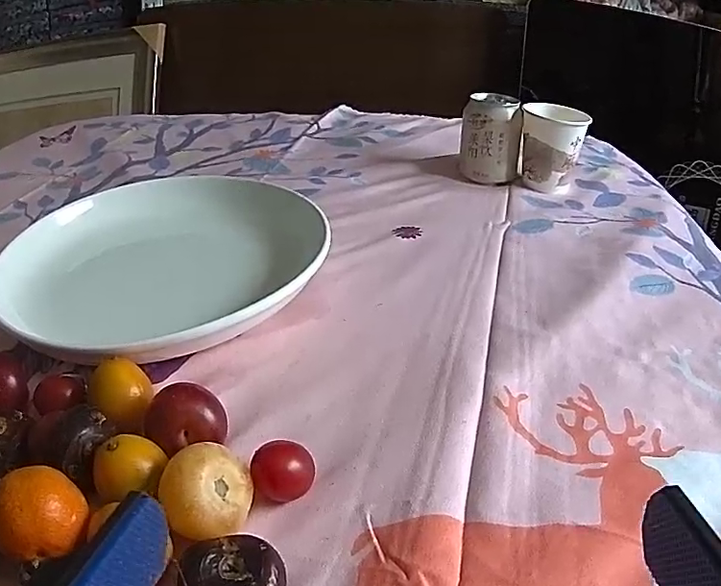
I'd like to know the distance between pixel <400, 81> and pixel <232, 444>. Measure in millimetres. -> 1194
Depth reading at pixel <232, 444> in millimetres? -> 293
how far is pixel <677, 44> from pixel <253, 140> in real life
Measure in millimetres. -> 1005
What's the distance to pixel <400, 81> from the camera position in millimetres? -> 1328
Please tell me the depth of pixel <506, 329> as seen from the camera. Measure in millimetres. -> 380
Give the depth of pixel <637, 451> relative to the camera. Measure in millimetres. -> 283
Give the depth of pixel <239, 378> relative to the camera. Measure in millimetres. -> 339
